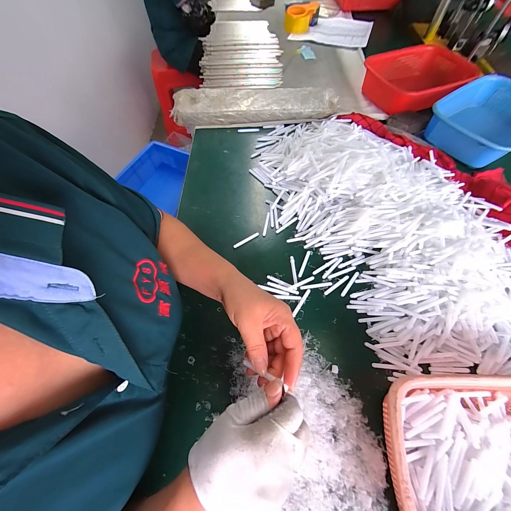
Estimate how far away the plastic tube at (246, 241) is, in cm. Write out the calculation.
Edges: (233, 247), (259, 233)
Actual span ≈ 6.1 cm
Apparent span = √((259 - 233)² + (247 - 233)²) = 30 px
Focal length ≈ 220 px
Depth = focal length · actual span / apparent span = 220 · 6.1 / 30 = 44.7 cm
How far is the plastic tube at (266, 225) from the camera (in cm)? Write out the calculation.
Edges: (268, 212), (263, 236)
Actual span ≈ 5.4 cm
Apparent span = √((268 - 263)² + (236 - 212)²) = 25 px
Depth = focal length · actual span / apparent span = 220 · 5.4 / 25 = 47.5 cm
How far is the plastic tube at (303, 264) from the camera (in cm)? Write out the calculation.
Edges: (309, 250), (298, 277)
Actual span ≈ 5.7 cm
Apparent span = √((309 - 298)² + (277 - 250)²) = 29 px
Depth = focal length · actual span / apparent span = 220 · 5.7 / 29 = 43.2 cm
